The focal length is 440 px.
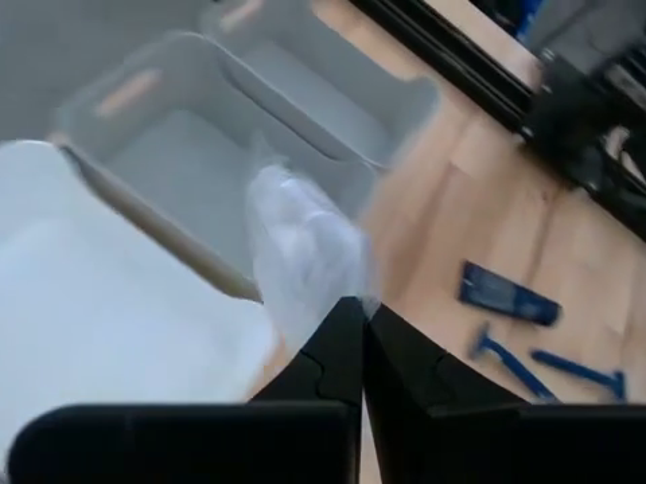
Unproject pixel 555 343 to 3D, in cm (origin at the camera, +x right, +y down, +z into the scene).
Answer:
(23.9, 10.5, 44.7)

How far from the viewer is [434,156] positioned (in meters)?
0.491

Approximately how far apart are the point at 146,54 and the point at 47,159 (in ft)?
0.365

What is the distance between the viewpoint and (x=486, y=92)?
1.808 ft

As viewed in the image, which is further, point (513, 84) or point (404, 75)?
point (513, 84)

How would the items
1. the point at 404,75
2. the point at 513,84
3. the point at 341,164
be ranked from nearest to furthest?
1. the point at 341,164
2. the point at 404,75
3. the point at 513,84

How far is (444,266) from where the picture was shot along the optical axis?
43.3 cm

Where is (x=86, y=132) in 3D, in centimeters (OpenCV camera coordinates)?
(-16.3, -7.6, 29.8)

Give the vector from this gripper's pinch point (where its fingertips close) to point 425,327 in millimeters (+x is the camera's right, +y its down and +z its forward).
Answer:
(84, 58, 288)

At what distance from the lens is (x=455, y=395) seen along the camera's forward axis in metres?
0.060

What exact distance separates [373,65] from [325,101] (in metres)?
0.061

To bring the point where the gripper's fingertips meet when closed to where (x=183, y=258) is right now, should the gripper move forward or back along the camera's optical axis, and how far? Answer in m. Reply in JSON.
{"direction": "forward", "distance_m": 0.177}

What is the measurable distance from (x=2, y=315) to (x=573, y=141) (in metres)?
0.596

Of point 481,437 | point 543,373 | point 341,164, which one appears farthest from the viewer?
point 543,373

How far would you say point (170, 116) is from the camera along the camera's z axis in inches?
14.95

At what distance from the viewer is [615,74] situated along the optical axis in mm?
345

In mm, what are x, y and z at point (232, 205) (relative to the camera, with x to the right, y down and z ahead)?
(-78, -31, 371)

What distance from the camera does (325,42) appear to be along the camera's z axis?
439 millimetres

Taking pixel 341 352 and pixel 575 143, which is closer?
pixel 341 352

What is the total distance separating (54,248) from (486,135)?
0.478 m

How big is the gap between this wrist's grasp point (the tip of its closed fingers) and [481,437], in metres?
0.068

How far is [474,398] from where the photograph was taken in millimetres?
59

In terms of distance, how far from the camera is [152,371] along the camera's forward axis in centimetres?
29.7

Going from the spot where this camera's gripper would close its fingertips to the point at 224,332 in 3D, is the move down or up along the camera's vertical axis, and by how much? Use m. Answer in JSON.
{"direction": "down", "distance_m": 0.048}

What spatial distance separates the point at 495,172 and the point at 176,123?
362mm

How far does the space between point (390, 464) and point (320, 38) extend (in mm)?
436

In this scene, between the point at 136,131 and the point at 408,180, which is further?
the point at 408,180
